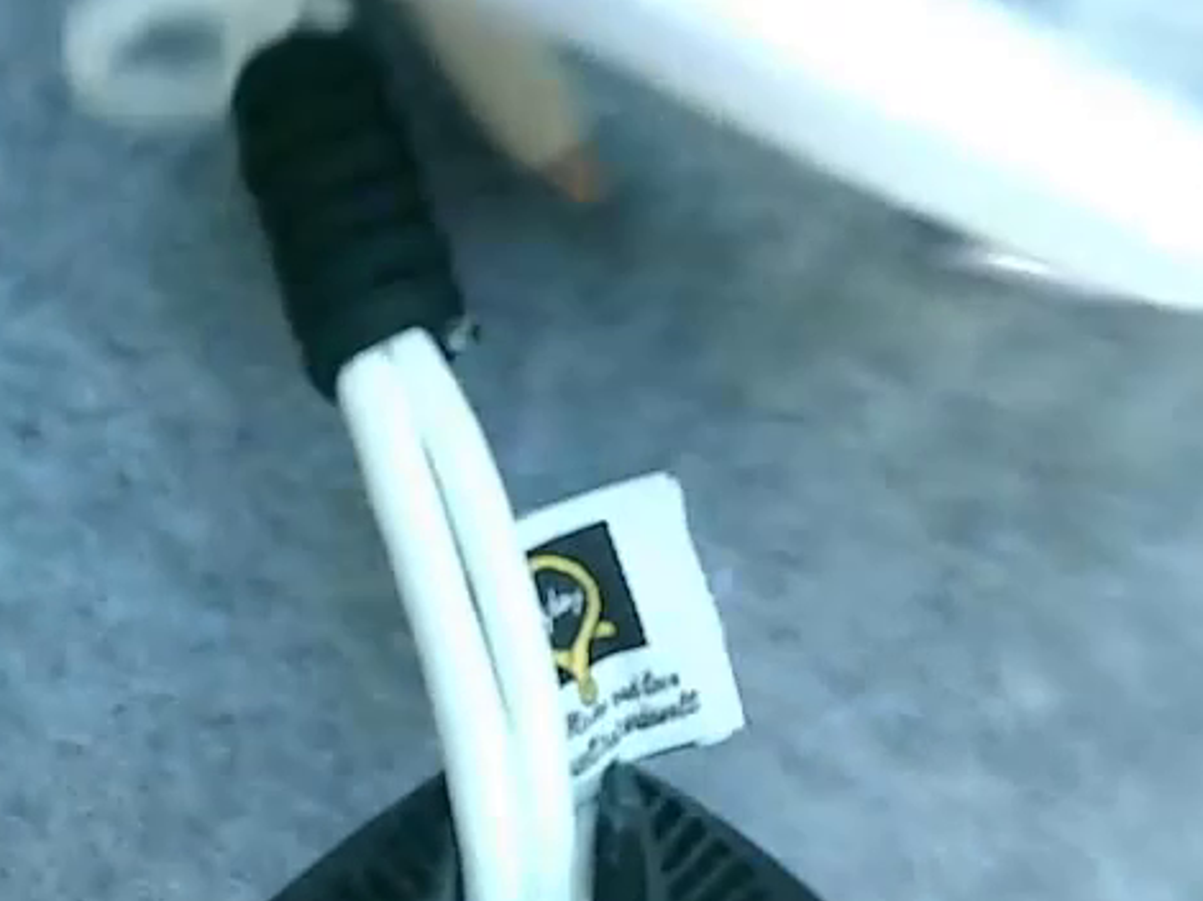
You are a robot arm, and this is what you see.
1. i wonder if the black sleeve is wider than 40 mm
no
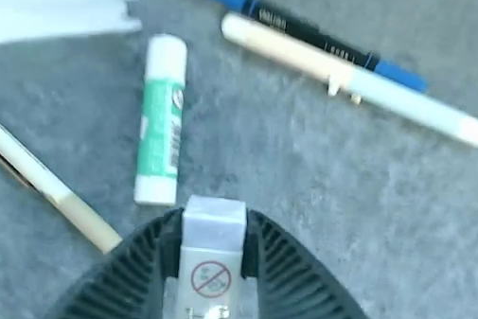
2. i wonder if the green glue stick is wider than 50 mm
no
